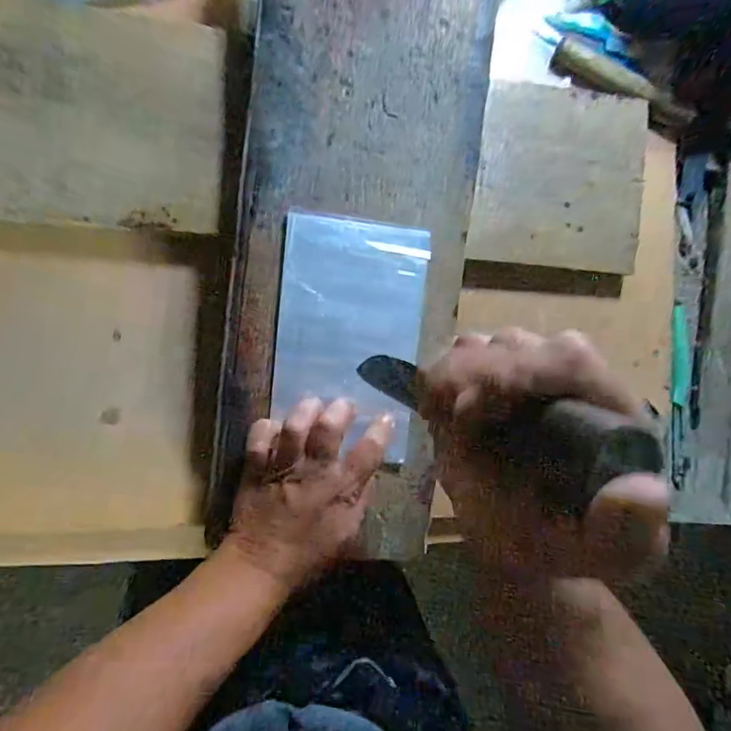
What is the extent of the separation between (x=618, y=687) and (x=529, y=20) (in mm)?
531

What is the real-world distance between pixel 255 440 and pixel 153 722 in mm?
170

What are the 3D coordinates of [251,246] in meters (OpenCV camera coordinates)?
(-0.085, -0.090, 0.369)

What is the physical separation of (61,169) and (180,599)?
31.2cm

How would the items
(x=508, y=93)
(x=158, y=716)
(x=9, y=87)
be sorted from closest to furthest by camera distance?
(x=158, y=716) < (x=9, y=87) < (x=508, y=93)

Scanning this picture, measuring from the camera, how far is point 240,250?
370mm

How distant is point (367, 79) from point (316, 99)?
0.136 ft

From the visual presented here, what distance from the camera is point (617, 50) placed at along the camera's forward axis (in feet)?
1.499

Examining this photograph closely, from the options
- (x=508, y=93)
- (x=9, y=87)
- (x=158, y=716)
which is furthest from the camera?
(x=508, y=93)

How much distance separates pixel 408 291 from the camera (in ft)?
1.265

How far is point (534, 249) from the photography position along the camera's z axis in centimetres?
43.3

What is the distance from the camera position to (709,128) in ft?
1.595

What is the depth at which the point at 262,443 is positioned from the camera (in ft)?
1.151

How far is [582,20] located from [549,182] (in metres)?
0.166

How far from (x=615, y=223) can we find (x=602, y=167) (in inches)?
2.04

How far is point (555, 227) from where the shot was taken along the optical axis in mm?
439

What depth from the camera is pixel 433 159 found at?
379 mm

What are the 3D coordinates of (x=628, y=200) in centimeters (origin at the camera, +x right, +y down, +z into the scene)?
(24.0, -15.1, 44.8)

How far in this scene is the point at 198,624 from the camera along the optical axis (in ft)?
1.009

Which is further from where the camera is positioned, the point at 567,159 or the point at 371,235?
the point at 567,159

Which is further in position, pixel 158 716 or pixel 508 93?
pixel 508 93

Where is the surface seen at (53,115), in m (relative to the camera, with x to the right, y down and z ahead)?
(-0.227, -0.182, 0.358)

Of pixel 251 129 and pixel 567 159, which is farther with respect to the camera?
pixel 567 159
